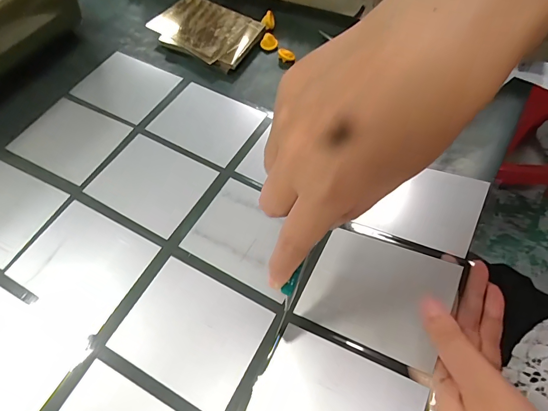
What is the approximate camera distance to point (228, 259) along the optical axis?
29.4cm

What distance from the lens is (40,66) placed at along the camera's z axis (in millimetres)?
423

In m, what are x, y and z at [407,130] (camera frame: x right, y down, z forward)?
(0.052, -0.029, 0.140)

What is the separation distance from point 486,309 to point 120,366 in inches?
10.27

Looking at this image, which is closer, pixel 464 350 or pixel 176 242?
pixel 464 350

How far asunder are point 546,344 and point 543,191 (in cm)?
103.3

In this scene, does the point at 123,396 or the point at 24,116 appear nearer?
the point at 123,396

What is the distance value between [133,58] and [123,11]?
0.309 feet

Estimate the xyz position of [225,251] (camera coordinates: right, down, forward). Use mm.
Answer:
(-40, 38, 298)

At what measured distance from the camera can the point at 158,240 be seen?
305 millimetres

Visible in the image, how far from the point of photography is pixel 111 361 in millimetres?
256

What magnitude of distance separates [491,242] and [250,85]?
99.6 centimetres

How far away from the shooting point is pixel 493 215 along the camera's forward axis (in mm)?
1122

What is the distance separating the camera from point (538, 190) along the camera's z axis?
3.788 feet

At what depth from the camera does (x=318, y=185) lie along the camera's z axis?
0.16m

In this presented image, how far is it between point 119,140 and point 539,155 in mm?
1297

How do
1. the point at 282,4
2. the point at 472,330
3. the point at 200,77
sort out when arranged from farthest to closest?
the point at 282,4 > the point at 200,77 > the point at 472,330

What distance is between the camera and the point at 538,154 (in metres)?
1.16

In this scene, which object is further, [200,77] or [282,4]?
[282,4]

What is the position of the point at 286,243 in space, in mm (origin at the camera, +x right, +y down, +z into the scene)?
(6, 20, 185)

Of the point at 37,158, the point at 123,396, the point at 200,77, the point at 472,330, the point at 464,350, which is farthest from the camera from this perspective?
the point at 200,77

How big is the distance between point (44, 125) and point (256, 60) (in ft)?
0.78

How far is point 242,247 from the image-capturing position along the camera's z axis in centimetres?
30.0
